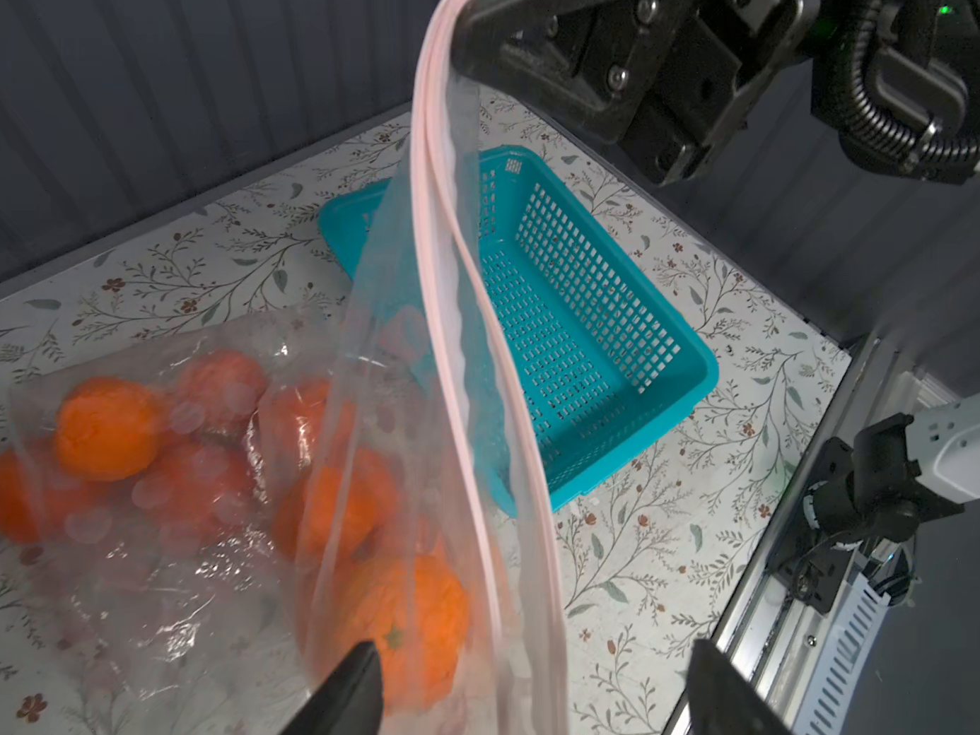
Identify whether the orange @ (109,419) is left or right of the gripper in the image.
Should be left.
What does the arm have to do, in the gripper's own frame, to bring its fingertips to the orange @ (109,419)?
It's 282 mm left, 70 mm down and 214 mm forward.
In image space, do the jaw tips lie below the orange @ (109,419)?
Yep.
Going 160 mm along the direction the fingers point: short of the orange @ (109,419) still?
yep
